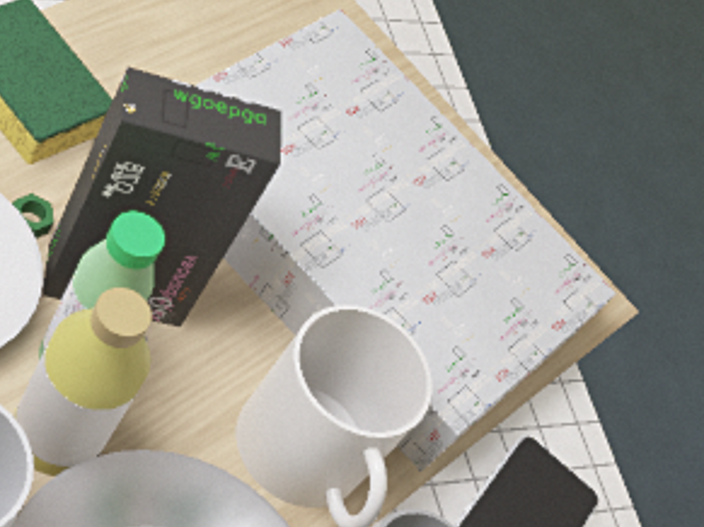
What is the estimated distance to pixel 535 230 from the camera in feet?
3.514

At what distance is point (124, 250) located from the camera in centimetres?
80.3

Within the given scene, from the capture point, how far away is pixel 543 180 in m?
2.383

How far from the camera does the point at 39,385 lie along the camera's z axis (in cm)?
81.6

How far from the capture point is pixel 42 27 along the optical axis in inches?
40.01

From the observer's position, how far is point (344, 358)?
0.945 m

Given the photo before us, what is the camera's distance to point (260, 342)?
0.985 meters

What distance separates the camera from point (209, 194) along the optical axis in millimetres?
850

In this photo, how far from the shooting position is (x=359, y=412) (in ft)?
3.173
